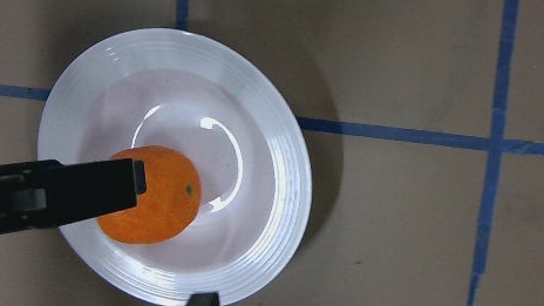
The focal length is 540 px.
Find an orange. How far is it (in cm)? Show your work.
Position in the image: (165, 210)
Endpoints: (141, 243), (162, 147)
Apparent size = sqrt((162 - 141)^2 + (243 - 147)^2) = 98 px
Physical size: about 7.1 cm
Distance from the camera = focal length * physical size / apparent size = 540 * 7.1 / 98 = 39.1 cm
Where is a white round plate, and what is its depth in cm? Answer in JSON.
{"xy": [170, 88], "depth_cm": 41.4}
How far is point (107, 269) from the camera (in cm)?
44.6
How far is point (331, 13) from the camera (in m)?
0.40
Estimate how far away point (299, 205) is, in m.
0.40
